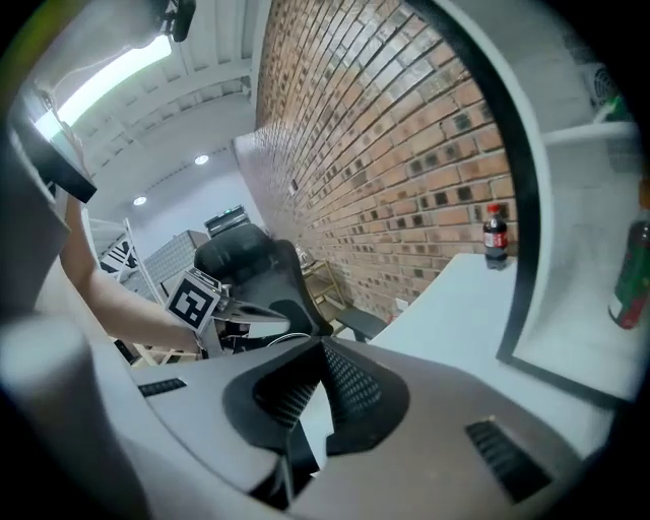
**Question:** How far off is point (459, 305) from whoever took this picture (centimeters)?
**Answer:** Its depth is about 25.2 cm.

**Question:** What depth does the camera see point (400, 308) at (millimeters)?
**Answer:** 835 mm from the camera.

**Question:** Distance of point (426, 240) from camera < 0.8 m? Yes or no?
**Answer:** Yes

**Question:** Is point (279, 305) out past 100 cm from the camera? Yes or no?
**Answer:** No

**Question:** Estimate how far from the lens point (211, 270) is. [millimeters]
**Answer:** 543 mm from the camera.

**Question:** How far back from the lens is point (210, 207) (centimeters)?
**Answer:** It's roughly 384.0 cm from the lens.

